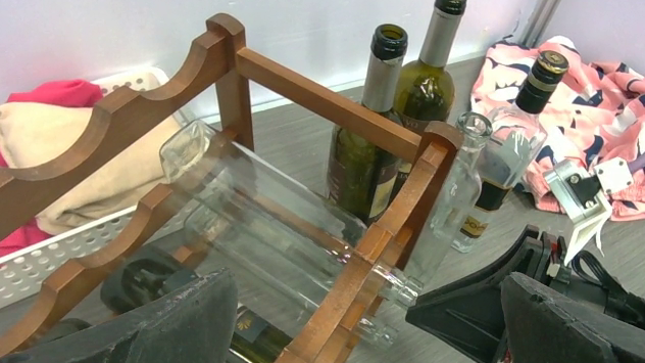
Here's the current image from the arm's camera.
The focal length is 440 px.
How far past the fingertips, in the pointing direction, is the rack seen at x=224, y=63?
A) 128 centimetres
B) 281 centimetres
C) 26 centimetres
D) 58 centimetres
Answer: C
Need the left-right offset of the rack seen at x=224, y=63 wrt the fingertips.
A) right: 13 centimetres
B) left: 13 centimetres
Answer: B
Is the dark green wine bottle seen at x=425, y=87 left or right of the robot hand?
A) right
B) left
Answer: A
Compute the depth of the dark green wine bottle seen at x=425, y=87 in camera coordinates.
A) 46 centimetres
B) 68 centimetres
Answer: A
